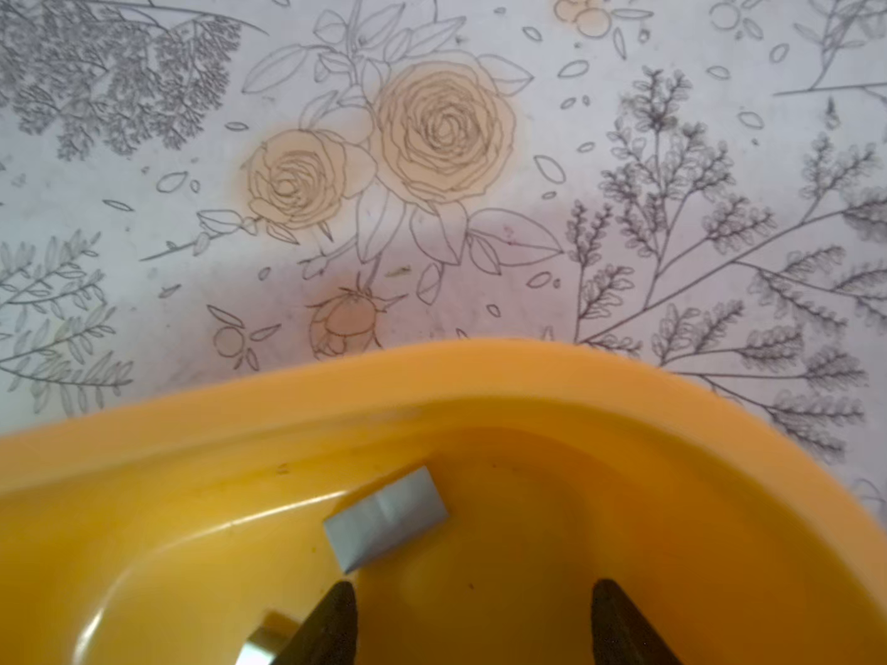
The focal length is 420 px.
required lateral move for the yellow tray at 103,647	left
